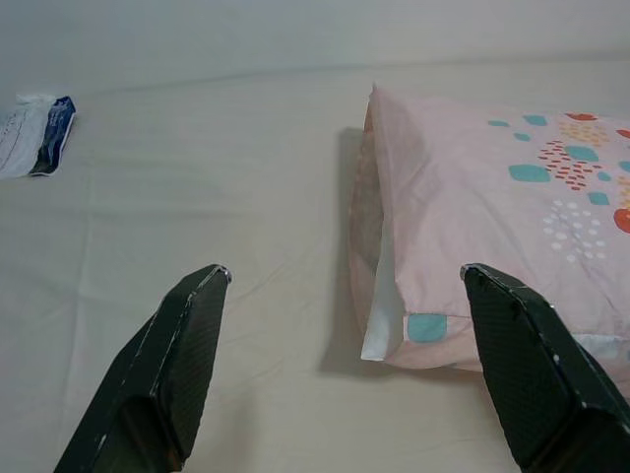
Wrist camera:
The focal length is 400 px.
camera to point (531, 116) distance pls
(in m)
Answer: 0.451 m
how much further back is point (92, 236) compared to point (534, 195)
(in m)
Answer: 0.203 m
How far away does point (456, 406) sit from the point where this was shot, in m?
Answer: 0.375 m
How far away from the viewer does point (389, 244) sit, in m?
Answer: 0.333 m
